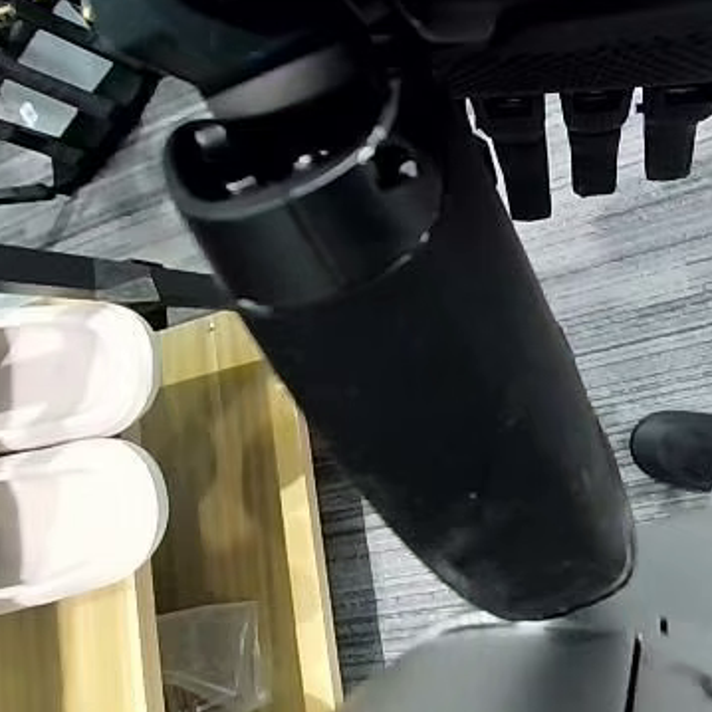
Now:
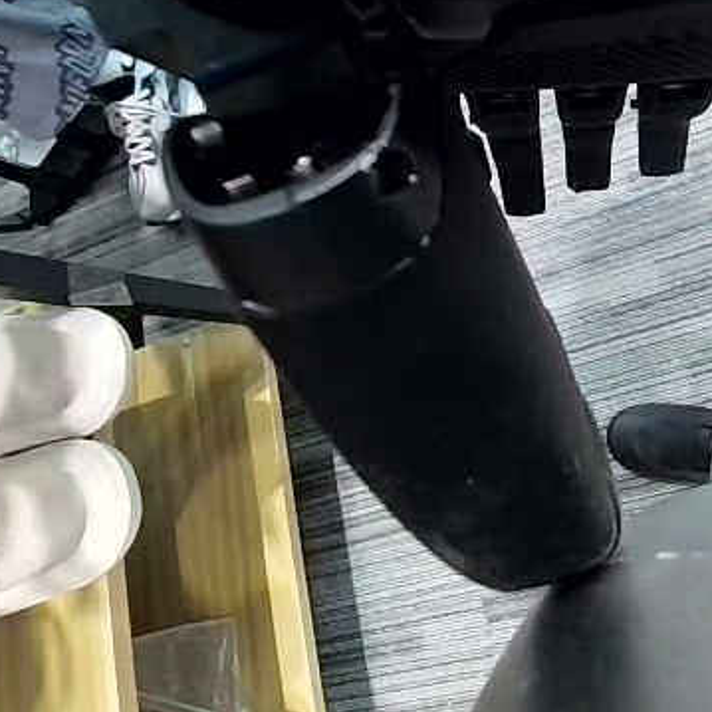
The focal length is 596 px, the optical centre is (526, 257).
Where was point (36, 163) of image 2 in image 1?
[58, 133]
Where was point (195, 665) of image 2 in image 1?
[217, 645]
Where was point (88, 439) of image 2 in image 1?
[116, 438]
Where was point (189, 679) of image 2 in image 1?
[211, 658]
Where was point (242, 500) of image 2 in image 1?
[264, 485]
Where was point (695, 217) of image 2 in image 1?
out of view
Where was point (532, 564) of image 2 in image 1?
on the gripper
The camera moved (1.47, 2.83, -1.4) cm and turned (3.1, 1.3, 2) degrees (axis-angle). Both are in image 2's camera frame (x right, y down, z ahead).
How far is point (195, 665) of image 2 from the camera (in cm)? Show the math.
Same point in image 1: (217, 645)
Lens distortion: small
Without the rotation = (217, 645) rotated by (-3.1, -1.3, -2) degrees = (202, 709)
Parallax in y = 709 - 665 = 44 px
Pixels from centre = 709 - 257 = 452 px
Depth = (focal length * move down - pixels from centre * move ahead) / parallax = (596 * 2.83 - 452 * (-1.4)) / 44 = (1686.68 - (-632.8)) / 44 = 2319.48 / 44 = 52.7 cm
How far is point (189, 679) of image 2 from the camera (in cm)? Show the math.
Same point in image 1: (211, 658)
Lens distortion: small
Without the rotation = (211, 658) rotated by (-3.1, -1.3, -2) degrees = (196, 724)
Parallax in y = 724 - 679 = 45 px
Pixels from centre = 724 - 257 = 467 px
Depth = (focal length * move down - pixels from centre * move ahead) / parallax = (596 * 2.83 - 467 * (-1.4)) / 45 = (1686.68 - (-653.8)) / 45 = 2340.48 / 45 = 52.0 cm
